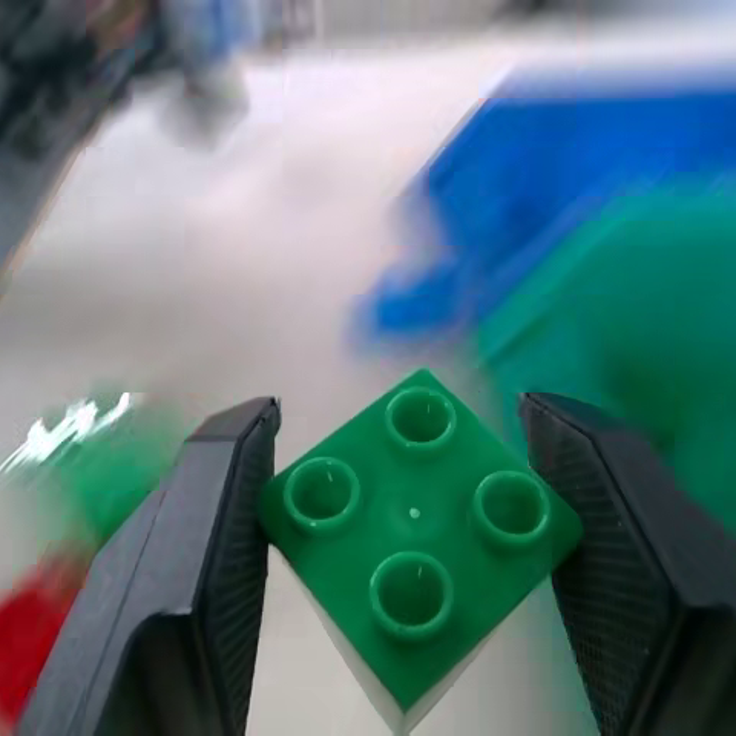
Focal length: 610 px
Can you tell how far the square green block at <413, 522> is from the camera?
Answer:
7.7 centimetres
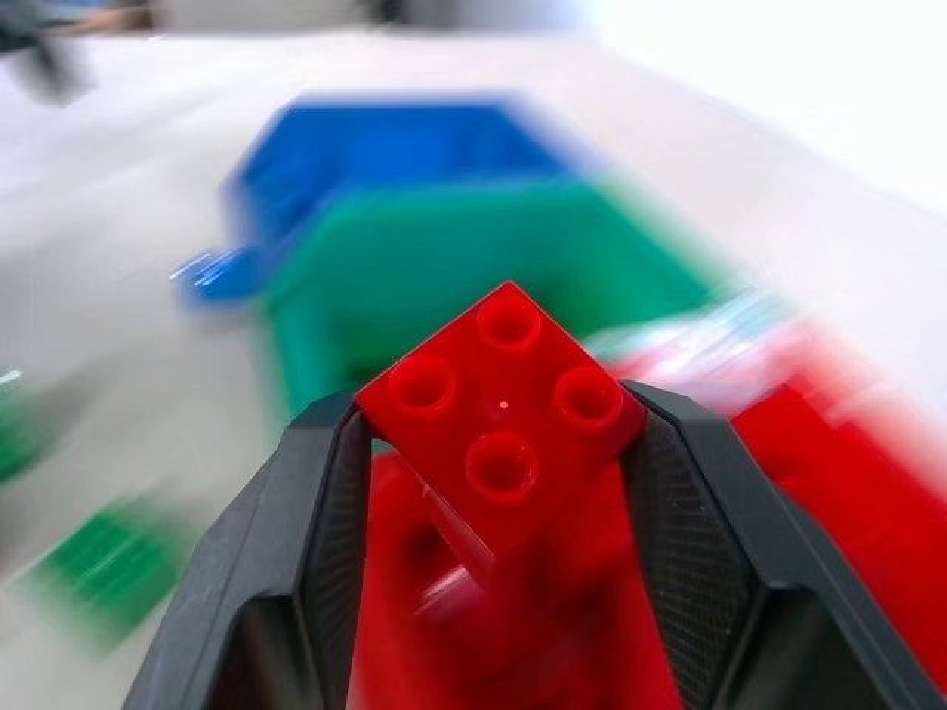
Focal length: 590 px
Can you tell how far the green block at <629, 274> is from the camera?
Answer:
27.2 centimetres
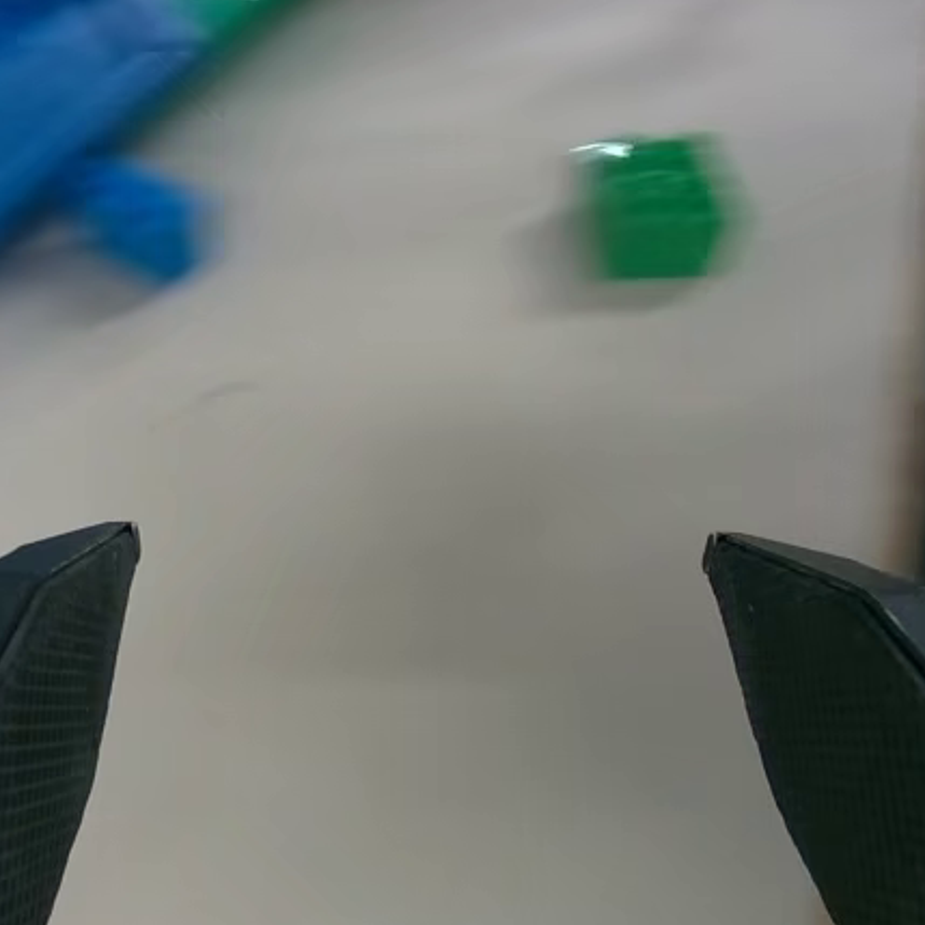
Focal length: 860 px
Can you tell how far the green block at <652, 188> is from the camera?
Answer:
20.6 centimetres
